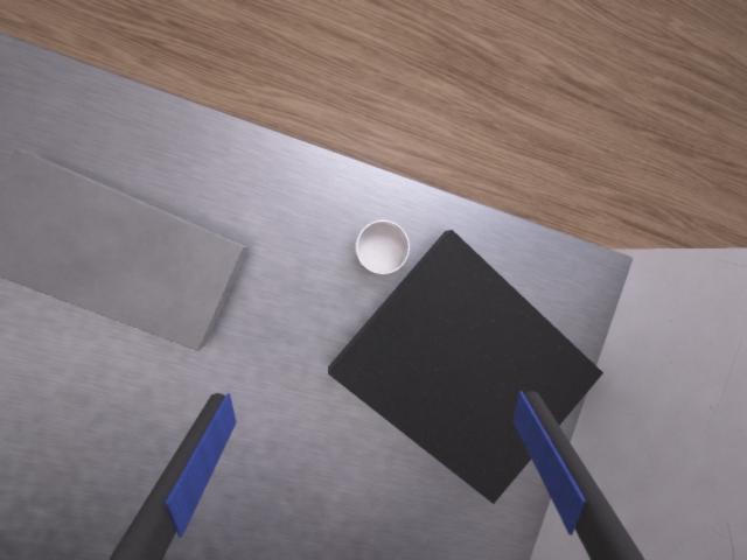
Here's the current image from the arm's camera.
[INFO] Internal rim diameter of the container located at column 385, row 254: 2.0 in
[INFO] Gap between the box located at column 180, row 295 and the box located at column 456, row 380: 4.7 in
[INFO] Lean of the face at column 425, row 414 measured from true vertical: 90 deg
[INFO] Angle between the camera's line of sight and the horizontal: 81 deg
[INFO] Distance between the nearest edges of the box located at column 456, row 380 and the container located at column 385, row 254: 0.6 in
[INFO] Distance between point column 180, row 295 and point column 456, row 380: 11.0 in
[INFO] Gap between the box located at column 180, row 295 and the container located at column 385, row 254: 4.1 in
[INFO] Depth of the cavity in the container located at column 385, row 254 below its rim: 0.7 in
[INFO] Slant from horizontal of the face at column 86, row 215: 0 deg
